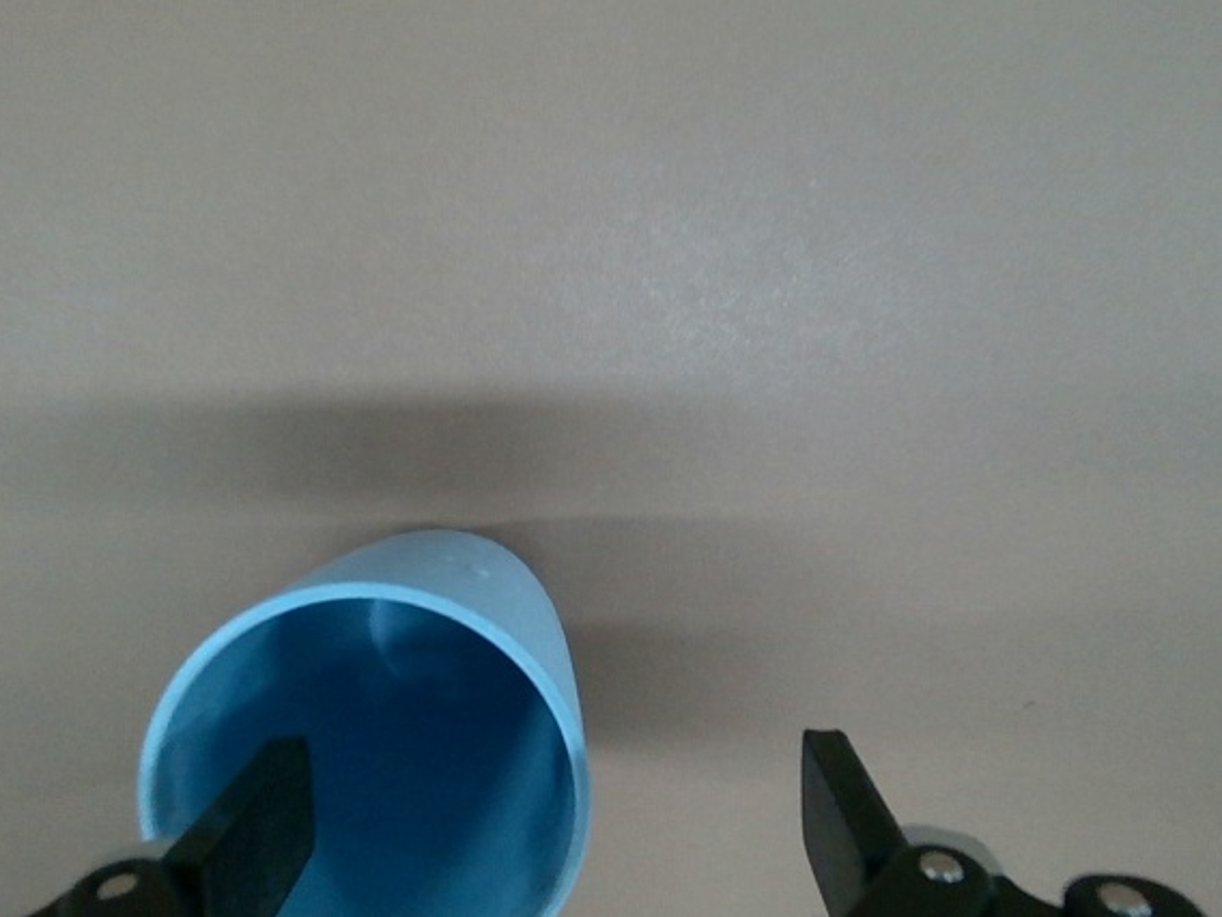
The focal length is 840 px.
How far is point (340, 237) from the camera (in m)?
0.226
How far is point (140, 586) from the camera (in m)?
0.236
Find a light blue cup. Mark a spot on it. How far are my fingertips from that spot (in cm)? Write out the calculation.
Where the fingertips would meet: at (557, 750), depth: about 16.4 cm
Light blue cup: at (414, 657), depth: about 23.6 cm
Ahead = object depth - fingertip depth = 23.6 - 16.4 = 7.2 cm
Right of the fingertips: about -4.5 cm
Down from the fingertips: about 0.0 cm
Distance = sqrt(ahead^2 + right^2 + down^2) = sqrt(7.2^2 + (-4.5)^2 + 0.0^2) = 8.5 cm
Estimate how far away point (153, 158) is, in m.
0.223
